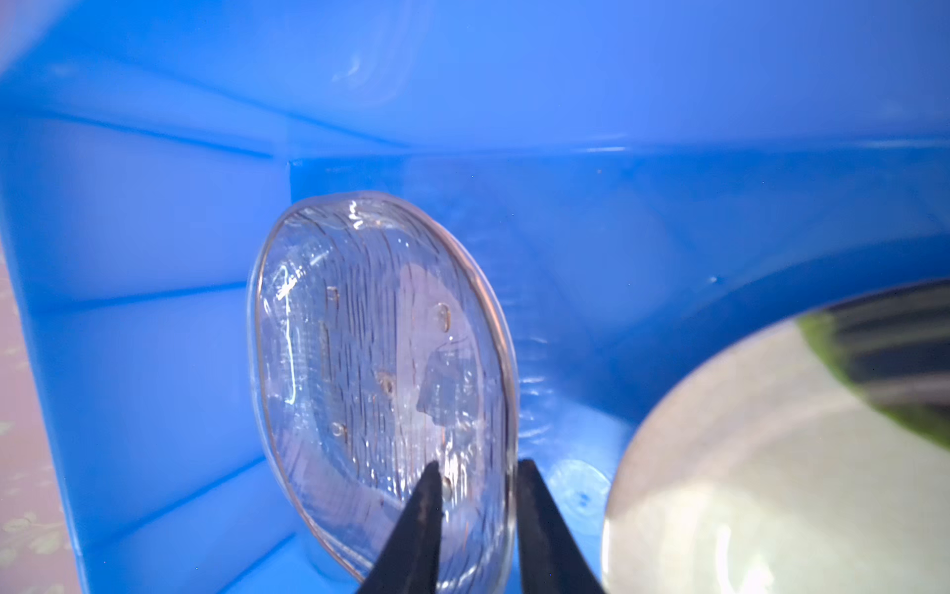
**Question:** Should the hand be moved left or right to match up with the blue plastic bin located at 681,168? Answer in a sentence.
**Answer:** In the photo, the blue plastic bin located at 681,168 is found to the right of the gripper.

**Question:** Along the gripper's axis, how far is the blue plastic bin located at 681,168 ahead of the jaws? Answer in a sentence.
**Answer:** In the pointing direction, the distance still to close between the jaws and the blue plastic bin located at 681,168 is 1.1 in.

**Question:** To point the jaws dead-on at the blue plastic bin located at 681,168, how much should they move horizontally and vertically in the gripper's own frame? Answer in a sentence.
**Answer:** Aligning the claw with the blue plastic bin located at 681,168 in the tool frame takes 2.1 in to the right and 3.0 in up.

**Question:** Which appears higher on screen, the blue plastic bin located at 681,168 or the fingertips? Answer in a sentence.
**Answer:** In the photo, the blue plastic bin located at 681,168 appears higher than the fingertips.

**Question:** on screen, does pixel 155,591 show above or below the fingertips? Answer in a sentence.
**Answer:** In the photo, pixel 155,591 is below the fingertips.

